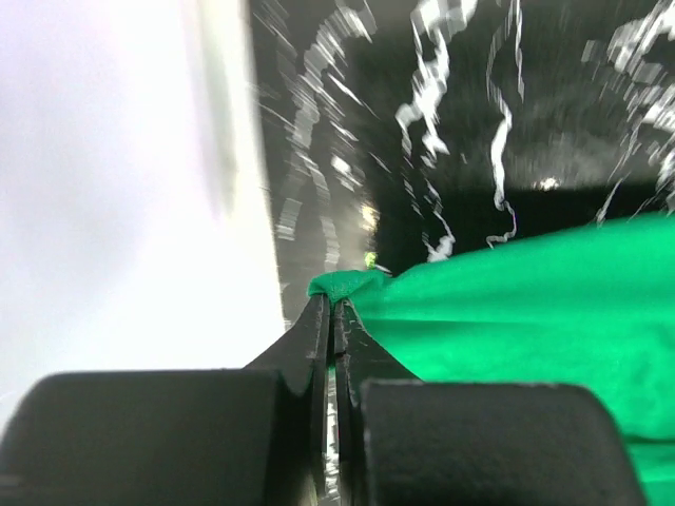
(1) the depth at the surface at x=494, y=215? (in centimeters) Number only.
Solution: 24.9
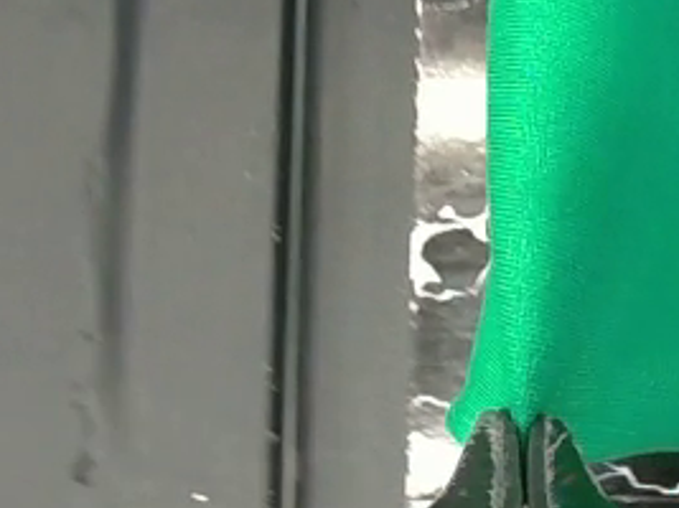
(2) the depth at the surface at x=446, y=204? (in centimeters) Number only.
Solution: 31.0
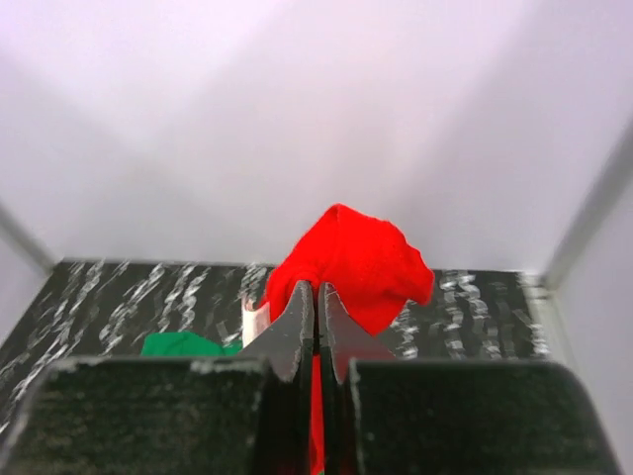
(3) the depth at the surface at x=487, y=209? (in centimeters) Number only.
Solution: 71.3
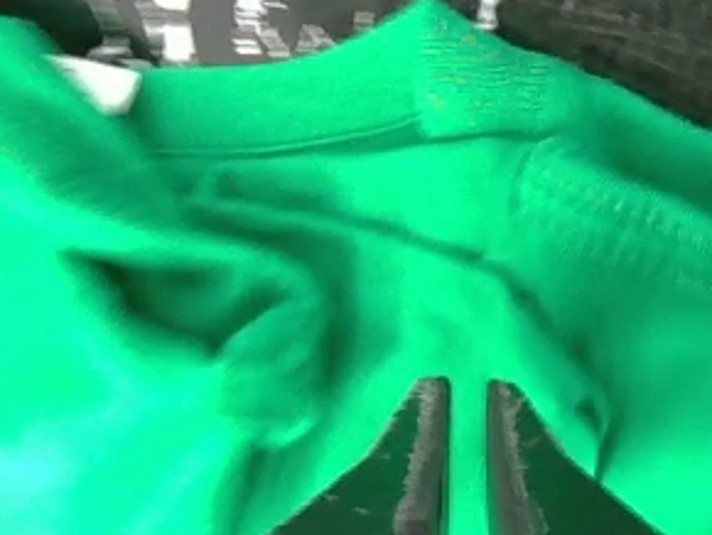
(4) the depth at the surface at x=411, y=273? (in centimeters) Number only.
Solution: 16.8
